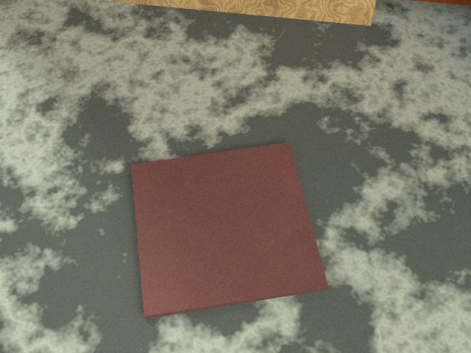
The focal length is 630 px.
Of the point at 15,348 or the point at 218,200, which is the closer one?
the point at 15,348

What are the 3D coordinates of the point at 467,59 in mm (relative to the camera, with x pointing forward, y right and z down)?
(329, 121, -61)

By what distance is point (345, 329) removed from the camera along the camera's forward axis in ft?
0.815

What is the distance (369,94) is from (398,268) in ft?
0.315

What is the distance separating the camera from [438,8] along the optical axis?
35.2cm

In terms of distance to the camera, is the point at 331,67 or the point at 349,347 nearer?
the point at 349,347

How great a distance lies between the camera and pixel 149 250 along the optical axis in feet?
0.872

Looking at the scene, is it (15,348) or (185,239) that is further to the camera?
(185,239)

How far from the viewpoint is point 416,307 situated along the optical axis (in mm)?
253

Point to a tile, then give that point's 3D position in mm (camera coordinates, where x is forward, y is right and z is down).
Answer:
[223,230], at (271, -5, 23)

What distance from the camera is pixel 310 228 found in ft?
0.888

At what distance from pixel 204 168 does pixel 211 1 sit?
0.359 feet

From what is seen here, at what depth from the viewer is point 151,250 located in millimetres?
266

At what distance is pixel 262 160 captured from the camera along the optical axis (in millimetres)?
291

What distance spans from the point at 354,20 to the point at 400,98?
57 millimetres

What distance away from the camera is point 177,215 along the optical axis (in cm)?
27.5

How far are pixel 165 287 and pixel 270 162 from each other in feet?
0.250

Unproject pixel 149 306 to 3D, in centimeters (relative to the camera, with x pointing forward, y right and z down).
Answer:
(25.2, -3.4, 5.2)
